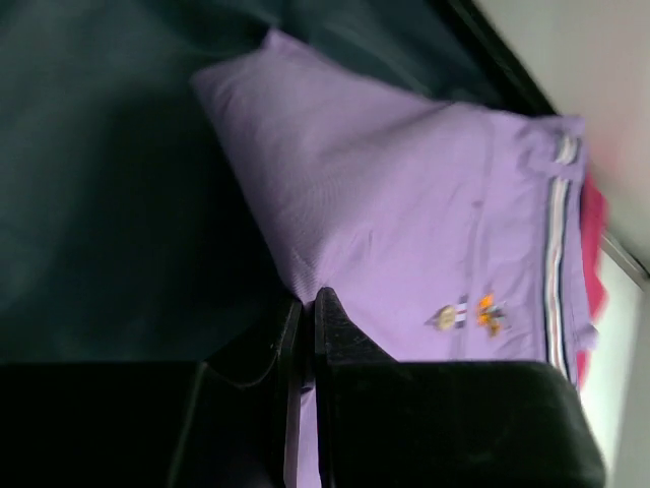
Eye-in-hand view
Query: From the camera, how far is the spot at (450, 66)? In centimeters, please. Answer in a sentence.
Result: In camera coordinates, the spot at (450, 66) has a depth of 27.2 centimeters.
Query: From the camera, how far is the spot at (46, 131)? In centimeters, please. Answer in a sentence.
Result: In camera coordinates, the spot at (46, 131) has a depth of 19.7 centimeters.
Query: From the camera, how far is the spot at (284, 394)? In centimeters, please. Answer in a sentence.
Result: In camera coordinates, the spot at (284, 394) has a depth of 7.6 centimeters.
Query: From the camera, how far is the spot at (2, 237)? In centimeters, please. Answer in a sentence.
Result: In camera coordinates, the spot at (2, 237) has a depth of 19.2 centimeters.
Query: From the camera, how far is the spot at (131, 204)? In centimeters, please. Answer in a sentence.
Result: In camera coordinates, the spot at (131, 204) has a depth of 22.4 centimeters.
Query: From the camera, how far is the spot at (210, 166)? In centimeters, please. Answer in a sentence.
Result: In camera coordinates, the spot at (210, 166) has a depth of 24.5 centimeters.
